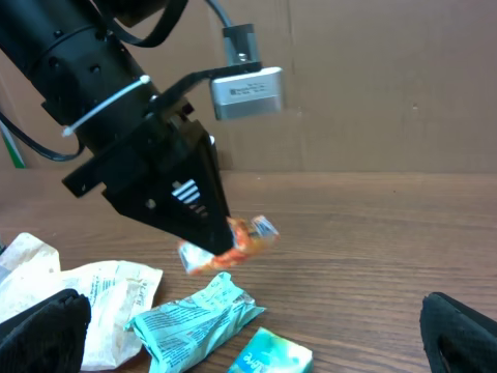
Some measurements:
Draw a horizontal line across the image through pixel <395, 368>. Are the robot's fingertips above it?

yes

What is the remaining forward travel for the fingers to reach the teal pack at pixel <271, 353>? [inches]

4.4 inches

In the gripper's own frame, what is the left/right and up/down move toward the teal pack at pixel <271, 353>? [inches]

right by 0.3 inches; down by 6.3 inches

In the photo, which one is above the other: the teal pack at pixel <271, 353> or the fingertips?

the fingertips

